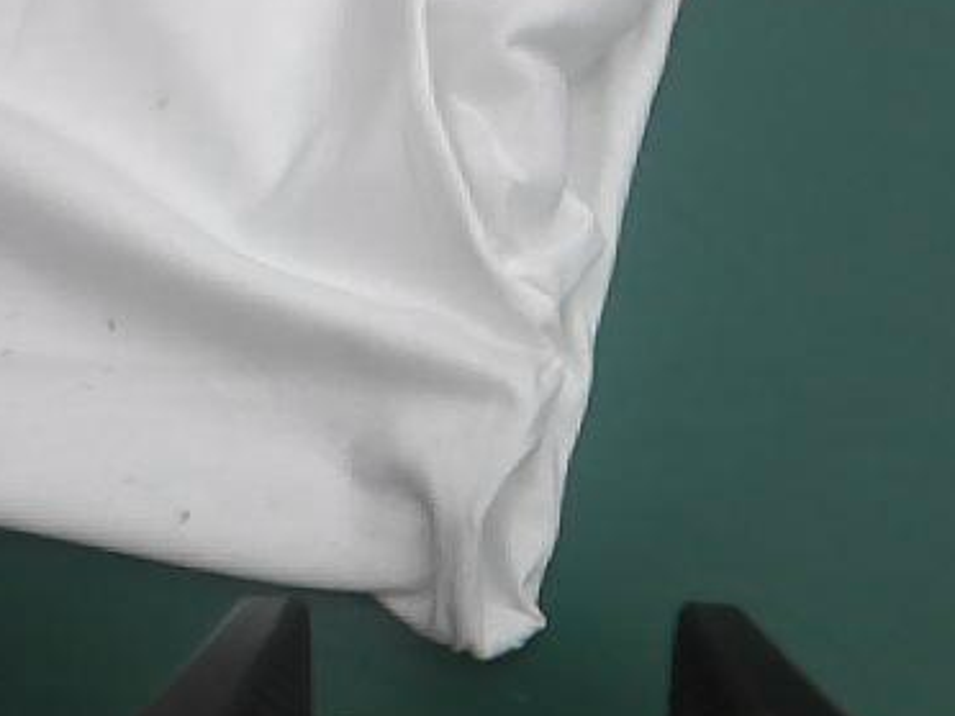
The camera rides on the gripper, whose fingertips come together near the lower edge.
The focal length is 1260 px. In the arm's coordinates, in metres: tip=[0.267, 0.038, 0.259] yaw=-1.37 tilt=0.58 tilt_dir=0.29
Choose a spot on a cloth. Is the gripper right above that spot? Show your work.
Cloth: at (145, 168)
Going straight down, the gripper lands at: (515, 660)
Offset right in the picture ≈ -0.094 m
Offset up in the picture ≈ 0.118 m
Picture right, in the arm's axes = (cos(yaw), sin(yaw)) = (cos(-1.37), sin(-1.37)) = (0.199, -0.980)
Picture up, in the arm's axes = (-sin(yaw), cos(yaw)) = (0.980, 0.199)
Move = offset right × picture right + offset up × picture up = -0.094 × (0.199, -0.980) + 0.118 × (0.980, 0.199) = (0.097, 0.116) m
Target = tip + move = (0.267, 0.038) + (0.097, 0.116) = (0.364, 0.154) m
Distance to move = √(0.097² + 0.116²) = 0.151 m
Lined up (within 0.02 m)? 0.151 ≥ 0.02, so no
